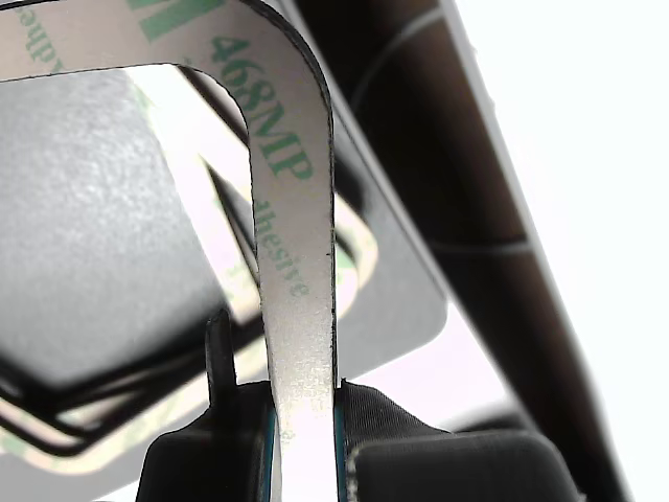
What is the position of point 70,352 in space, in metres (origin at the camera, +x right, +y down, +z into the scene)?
(-0.108, 0.033, 0.262)

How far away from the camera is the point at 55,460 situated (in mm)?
260

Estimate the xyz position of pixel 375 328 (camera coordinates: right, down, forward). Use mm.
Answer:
(12, 25, 293)

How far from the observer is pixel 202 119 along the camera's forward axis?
200 millimetres

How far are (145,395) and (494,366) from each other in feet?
0.536

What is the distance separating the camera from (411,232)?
26.7 cm

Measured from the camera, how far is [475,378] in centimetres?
33.2

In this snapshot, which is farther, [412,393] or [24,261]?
[412,393]

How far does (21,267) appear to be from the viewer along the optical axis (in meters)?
0.231

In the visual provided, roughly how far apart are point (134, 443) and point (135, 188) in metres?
0.103

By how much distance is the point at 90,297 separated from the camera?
247 millimetres

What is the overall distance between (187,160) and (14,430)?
0.138 metres

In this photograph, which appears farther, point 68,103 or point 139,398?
point 139,398

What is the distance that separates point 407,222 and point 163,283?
0.091 m

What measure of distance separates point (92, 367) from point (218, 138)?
11.9 centimetres

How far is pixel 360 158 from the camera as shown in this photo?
0.240 m

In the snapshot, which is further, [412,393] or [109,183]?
[412,393]

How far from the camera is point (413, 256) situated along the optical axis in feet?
0.896

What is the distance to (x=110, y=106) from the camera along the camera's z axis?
0.201 m

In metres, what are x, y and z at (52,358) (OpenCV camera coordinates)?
(-0.116, 0.036, 0.261)

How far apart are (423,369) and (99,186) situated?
0.546ft
